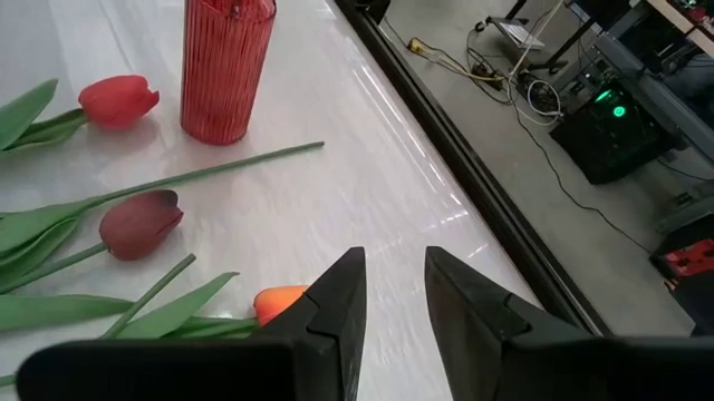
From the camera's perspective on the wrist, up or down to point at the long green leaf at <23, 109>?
Up.
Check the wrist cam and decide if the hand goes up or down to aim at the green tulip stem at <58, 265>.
Down, in the camera frame.
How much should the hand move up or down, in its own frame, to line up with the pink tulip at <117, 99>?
Around 36 mm up, I think.
